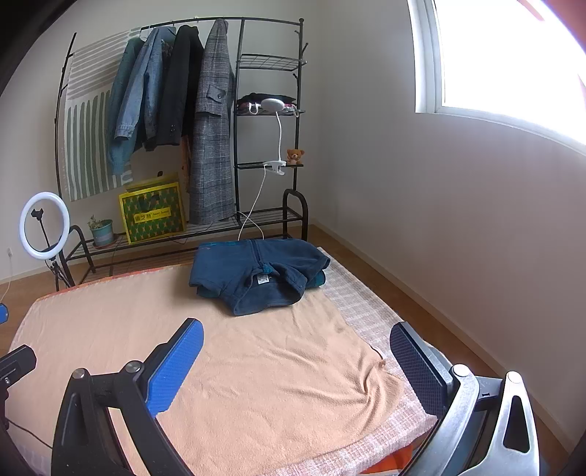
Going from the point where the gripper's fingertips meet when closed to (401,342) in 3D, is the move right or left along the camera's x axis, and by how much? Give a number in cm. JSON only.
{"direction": "right", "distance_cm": 4.7}

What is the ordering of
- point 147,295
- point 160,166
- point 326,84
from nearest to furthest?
point 147,295 < point 160,166 < point 326,84

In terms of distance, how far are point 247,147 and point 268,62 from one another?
22.96 inches

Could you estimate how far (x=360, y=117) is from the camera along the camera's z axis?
1114 millimetres

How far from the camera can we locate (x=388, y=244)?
115.2 centimetres

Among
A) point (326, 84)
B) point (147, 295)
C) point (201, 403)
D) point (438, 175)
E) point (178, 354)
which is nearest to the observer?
point (178, 354)

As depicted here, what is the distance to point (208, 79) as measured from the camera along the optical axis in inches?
25.99

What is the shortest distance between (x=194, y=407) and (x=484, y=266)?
3.214 ft

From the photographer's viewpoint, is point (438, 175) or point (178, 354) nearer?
point (178, 354)

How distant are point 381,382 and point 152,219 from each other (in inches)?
43.24

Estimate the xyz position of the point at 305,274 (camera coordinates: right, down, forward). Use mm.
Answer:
(23, 48, 528)

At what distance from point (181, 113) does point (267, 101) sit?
360 mm

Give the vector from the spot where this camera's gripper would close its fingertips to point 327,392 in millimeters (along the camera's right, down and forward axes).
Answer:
(48, 178, 172)

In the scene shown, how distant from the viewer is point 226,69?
0.693 metres

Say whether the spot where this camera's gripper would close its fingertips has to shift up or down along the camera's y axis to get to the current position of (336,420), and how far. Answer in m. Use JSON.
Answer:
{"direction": "down", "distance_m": 0.203}

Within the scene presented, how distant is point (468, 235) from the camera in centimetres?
70.0

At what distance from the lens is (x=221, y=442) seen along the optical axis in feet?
0.699

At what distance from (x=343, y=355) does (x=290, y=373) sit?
0.332 feet

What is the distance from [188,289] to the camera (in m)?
0.527

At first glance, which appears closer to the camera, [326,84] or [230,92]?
[230,92]

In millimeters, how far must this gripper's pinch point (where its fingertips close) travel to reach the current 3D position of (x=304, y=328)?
322

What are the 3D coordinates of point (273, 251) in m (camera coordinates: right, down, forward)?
(-0.059, -0.006, 0.596)

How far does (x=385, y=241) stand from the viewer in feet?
3.804

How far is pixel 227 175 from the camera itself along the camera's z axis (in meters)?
1.004

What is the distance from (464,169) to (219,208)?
42.82 inches

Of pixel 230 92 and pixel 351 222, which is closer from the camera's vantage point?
pixel 230 92

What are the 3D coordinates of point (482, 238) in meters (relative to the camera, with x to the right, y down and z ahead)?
(0.710, -0.057, 0.643)
